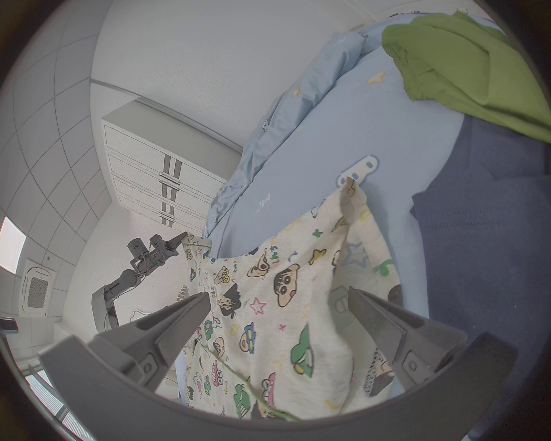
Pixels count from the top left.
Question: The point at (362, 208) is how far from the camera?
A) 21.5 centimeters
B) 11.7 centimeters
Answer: B

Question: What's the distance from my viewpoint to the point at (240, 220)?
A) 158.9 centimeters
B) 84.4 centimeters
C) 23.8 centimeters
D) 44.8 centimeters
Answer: D

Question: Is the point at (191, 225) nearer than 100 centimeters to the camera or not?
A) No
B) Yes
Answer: A

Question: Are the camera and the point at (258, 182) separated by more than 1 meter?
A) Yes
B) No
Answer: B

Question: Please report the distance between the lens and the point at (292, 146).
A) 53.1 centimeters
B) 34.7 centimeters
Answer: B

